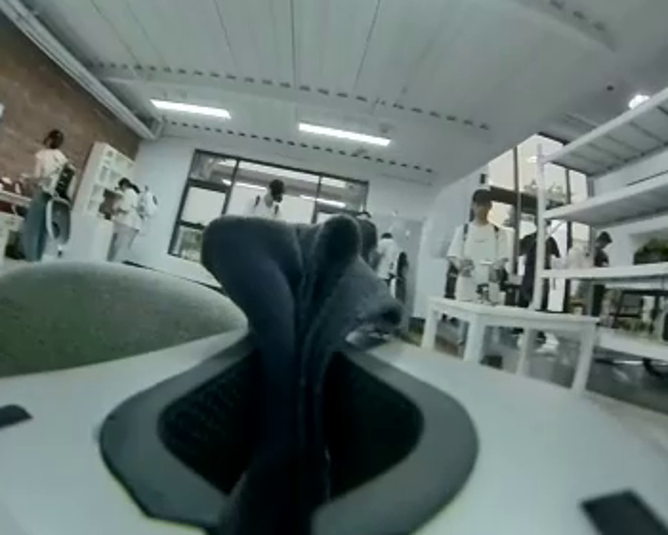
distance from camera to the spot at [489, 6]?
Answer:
1.474 metres.
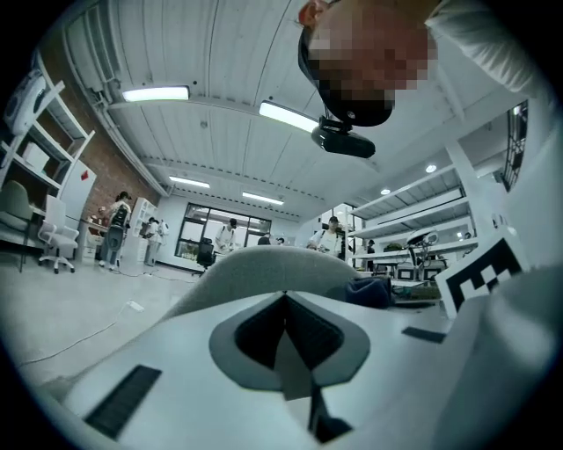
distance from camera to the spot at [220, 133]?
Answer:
2.054 metres.
